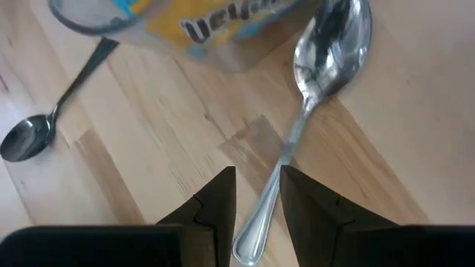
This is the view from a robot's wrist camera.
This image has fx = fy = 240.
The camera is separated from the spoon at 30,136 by 0.217 m.
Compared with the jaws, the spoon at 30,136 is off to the left.
